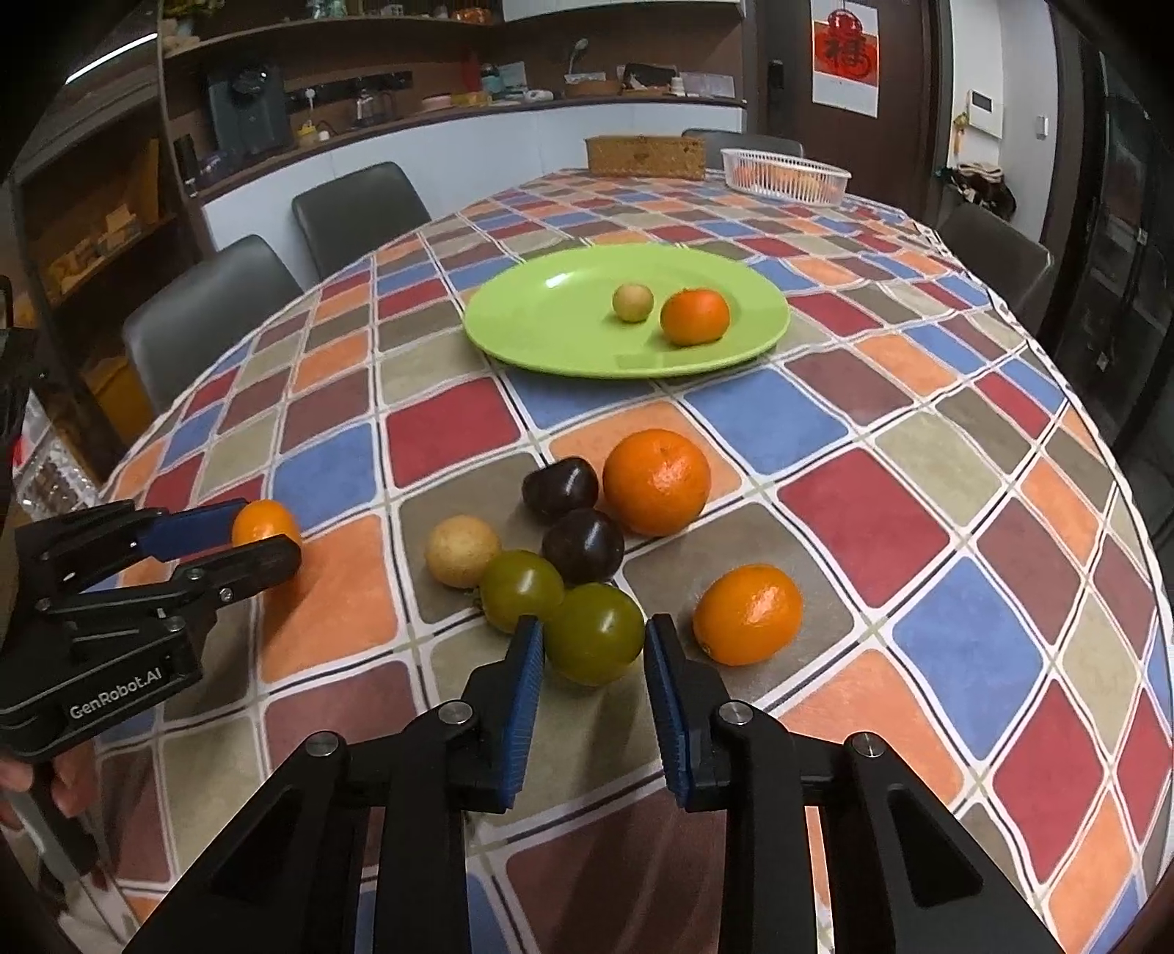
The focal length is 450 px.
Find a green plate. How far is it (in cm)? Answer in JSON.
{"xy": [558, 322], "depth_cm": 28.9}
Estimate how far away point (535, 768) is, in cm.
12.0
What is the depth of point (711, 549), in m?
0.168
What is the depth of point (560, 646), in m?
0.124
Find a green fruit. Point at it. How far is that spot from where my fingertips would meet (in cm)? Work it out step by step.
Where the fingertips would meet: pixel (597, 630), depth ≈ 12.9 cm
Green fruit: pixel (593, 634), depth ≈ 12.1 cm
Ahead = object depth - fingertip depth = 12.1 - 12.9 = -0.8 cm
Right of the fingertips ≈ -0.1 cm
Down from the fingertips ≈ -0.1 cm
Straight-line distance = √(ahead² + right² + down²) = √((-0.8)² + (-0.1)² + (-0.1)²) = 0.8 cm
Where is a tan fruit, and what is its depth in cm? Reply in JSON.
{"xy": [632, 300], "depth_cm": 26.6}
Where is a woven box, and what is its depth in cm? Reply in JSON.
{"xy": [645, 155], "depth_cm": 74.0}
